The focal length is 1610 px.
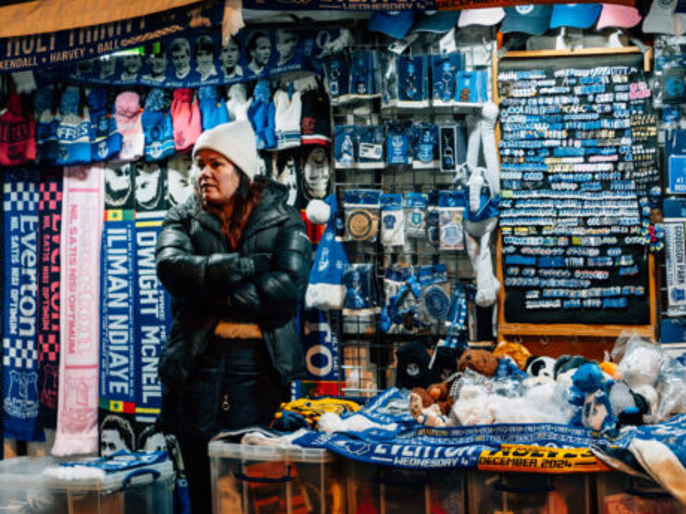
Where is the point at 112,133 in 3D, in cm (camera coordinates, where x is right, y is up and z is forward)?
(-135, 73, 967)

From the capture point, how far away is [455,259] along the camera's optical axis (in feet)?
29.2

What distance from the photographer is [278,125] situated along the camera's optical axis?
9.20m

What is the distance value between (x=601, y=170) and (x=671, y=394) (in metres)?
1.27

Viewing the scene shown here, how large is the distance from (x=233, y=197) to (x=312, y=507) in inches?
69.4

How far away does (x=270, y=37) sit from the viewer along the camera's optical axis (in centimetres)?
915

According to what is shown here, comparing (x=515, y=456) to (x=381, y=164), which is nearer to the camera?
(x=515, y=456)

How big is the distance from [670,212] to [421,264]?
146 cm

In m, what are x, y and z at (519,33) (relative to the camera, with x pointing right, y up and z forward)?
(0.95, 1.21, 8.68)

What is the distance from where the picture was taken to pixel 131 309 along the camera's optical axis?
965cm

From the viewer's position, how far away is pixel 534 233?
8.66 meters

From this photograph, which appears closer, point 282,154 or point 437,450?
point 437,450

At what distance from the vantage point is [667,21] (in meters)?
7.81

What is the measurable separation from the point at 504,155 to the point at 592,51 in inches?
29.2

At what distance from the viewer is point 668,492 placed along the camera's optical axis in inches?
279

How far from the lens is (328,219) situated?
9.11 metres

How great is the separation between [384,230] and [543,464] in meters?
2.09

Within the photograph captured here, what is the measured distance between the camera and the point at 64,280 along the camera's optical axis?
9.79m

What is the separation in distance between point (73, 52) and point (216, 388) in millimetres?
1886

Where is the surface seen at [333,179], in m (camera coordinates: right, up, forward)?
(-0.05, 0.44, 9.18)
